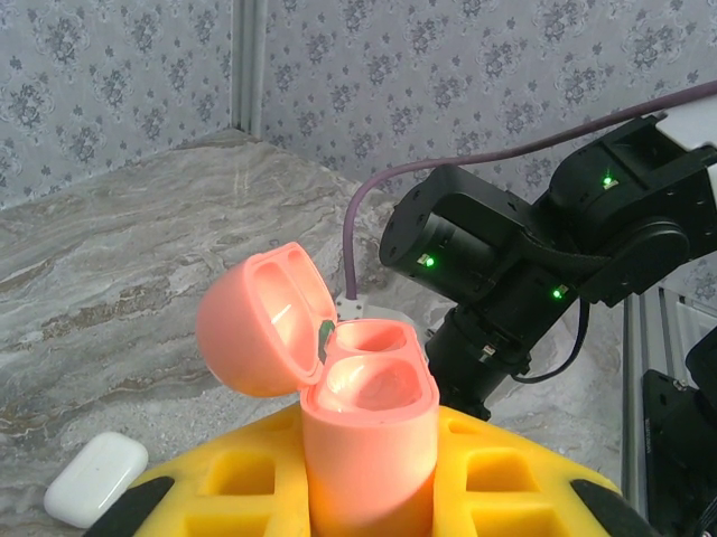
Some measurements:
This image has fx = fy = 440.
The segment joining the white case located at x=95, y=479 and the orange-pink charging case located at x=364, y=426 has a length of 31.4 cm.
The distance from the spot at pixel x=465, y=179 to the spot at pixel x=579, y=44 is 45.6 cm.
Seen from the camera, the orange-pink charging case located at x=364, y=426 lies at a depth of 5.8 cm.
